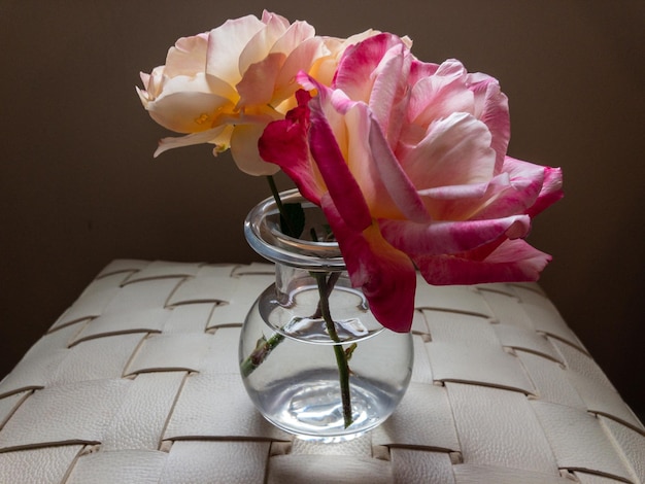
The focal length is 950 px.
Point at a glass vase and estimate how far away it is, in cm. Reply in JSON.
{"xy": [317, 337], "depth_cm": 47.8}
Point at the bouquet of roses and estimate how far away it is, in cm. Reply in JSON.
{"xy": [366, 150], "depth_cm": 37.4}
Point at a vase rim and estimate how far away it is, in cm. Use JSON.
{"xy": [285, 243], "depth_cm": 44.6}
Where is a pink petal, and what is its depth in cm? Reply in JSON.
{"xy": [451, 234], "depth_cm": 35.8}
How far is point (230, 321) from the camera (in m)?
0.633
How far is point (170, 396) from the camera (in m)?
0.544
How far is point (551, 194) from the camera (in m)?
0.404
